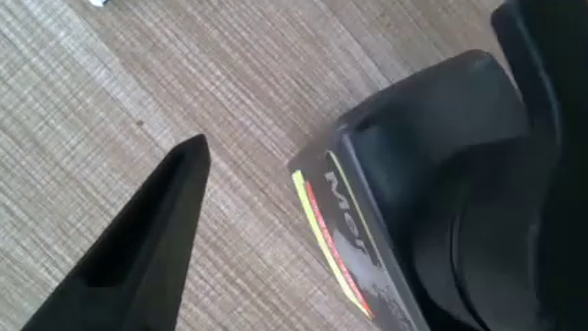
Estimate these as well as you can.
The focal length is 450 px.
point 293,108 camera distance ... 0.178 m
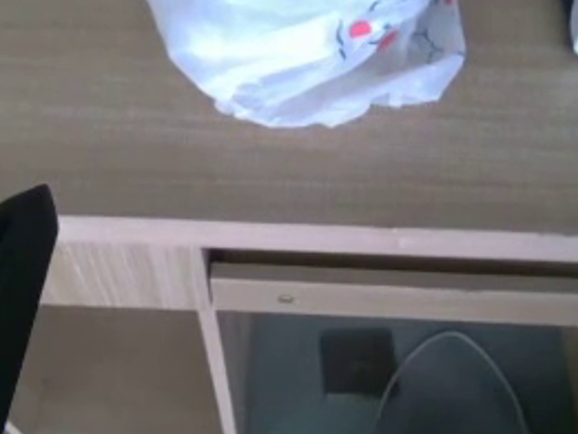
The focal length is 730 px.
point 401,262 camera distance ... 0.536 m
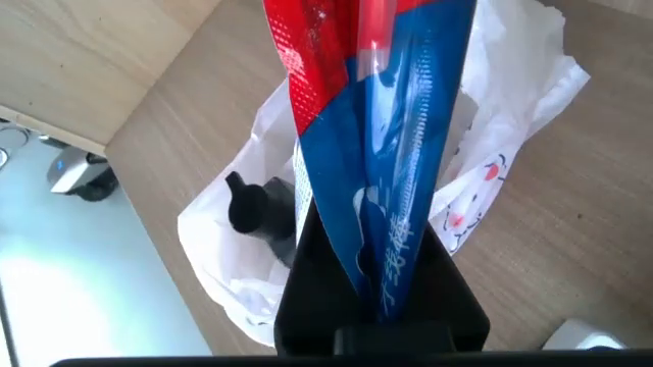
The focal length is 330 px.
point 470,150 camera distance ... 0.217 m
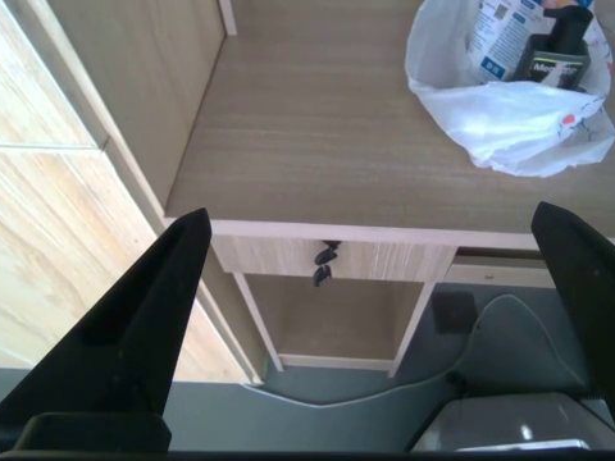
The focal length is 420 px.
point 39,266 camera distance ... 0.540 m
